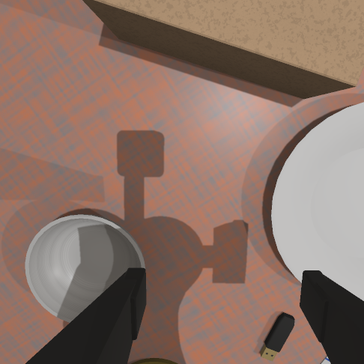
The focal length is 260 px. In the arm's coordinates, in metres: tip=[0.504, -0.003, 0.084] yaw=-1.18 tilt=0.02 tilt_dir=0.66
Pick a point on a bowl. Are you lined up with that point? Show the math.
Bowl: pixel (78, 262)
Where the gripper would land: (211, 211)
Error right in the picture ≈ -0.118 m
Error up in the picture ≈ -0.048 m
Picture right, in the arm's axes = (cos(yaw), sin(yaw)) = (cos(-1.18), sin(-1.18)) = (0.381, -0.925)
Picture up, in the arm's axes = (-sin(yaw), cos(yaw)) = (0.925, 0.381)
Move = error right * picture right + error up * picture up = -0.118 * (0.381, -0.925) + (-0.048) * (0.925, 0.381) = (-0.089, 0.091) m
Target = tip + move = (0.504, -0.003) + (-0.089, 0.091) = (0.415, 0.088) m
Distance to move = sqrt((-0.089)^2 + 0.091^2) = 0.127 m
Lined up (within 0.02 m)? 0.127 >= 0.02, so no
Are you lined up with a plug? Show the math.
Plug: pixel (278, 336)
Where the gripper would land: (211, 211)
Error right in the picture ≈ 0.063 m
Error up in the picture ≈ -0.116 m
Picture right, in the arm's axes = (cos(yaw), sin(yaw)) = (cos(-1.18), sin(-1.18)) = (0.381, -0.925)
Picture up, in the arm's axes = (-sin(yaw), cos(yaw)) = (0.925, 0.381)
Move = error right * picture right + error up * picture up = 0.063 * (0.381, -0.925) + (-0.116) * (0.925, 0.381) = (-0.083, -0.102) m
Target = tip + move = (0.504, -0.003) + (-0.083, -0.102) = (0.421, -0.105) m
Distance to move = sqrt((-0.083)^2 + (-0.102)^2) = 0.132 m
Lined up (within 0.02 m)? 0.132 >= 0.02, so no
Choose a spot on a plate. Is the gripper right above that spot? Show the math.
Plate: pixel (349, 202)
Where the gripper would land: (211, 211)
Error right in the picture ≈ 0.115 m
Error up in the picture ≈ 0.011 m
Picture right, in the arm's axes = (cos(yaw), sin(yaw)) = (cos(-1.18), sin(-1.18)) = (0.381, -0.925)
Picture up, in the arm's axes = (-sin(yaw), cos(yaw)) = (0.925, 0.381)
Move = error right * picture right + error up * picture up = 0.115 * (0.381, -0.925) + 0.011 * (0.925, 0.381) = (0.054, -0.102) m
Target = tip + move = (0.504, -0.003) + (0.054, -0.102) = (0.558, -0.105) m
Distance to move = sqrt(0.054^2 + (-0.102)^2) = 0.115 m
Lined up (within 0.02 m)? 0.115 >= 0.02, so no
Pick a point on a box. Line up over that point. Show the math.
Box: pixel (249, 13)
Where the gripper would land: (211, 211)
Error right in the picture ≈ 0.013 m
Error up in the picture ≈ 0.131 m
Picture right, in the arm's axes = (cos(yaw), sin(yaw)) = (cos(-1.18), sin(-1.18)) = (0.381, -0.925)
Picture up, in the arm's axes = (-sin(yaw), cos(yaw)) = (0.925, 0.381)
Move = error right * picture right + error up * picture up = 0.013 * (0.381, -0.925) + 0.131 * (0.925, 0.381) = (0.126, 0.038) m
Target = tip + move = (0.504, -0.003) + (0.126, 0.038) = (0.630, 0.035) m
Distance to move = sqrt(0.126^2 + 0.038^2) = 0.132 m
Lined up already (within 0.02 m)? 0.132 >= 0.02, so no
